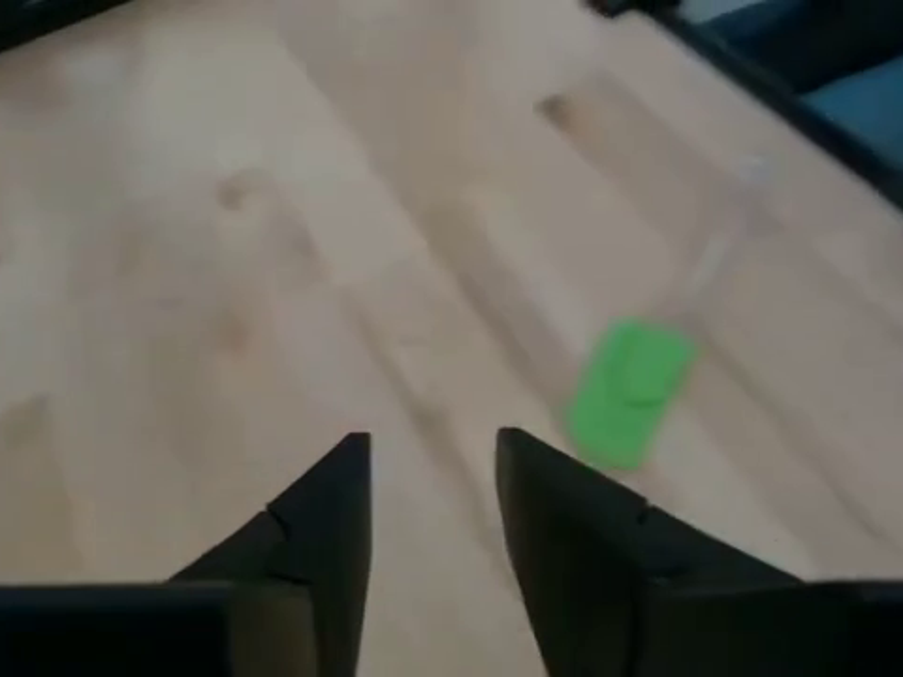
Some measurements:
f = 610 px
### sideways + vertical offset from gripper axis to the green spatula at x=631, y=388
9.0 centimetres right / 4.1 centimetres down

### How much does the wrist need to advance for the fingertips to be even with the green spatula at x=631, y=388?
around 12.0 centimetres

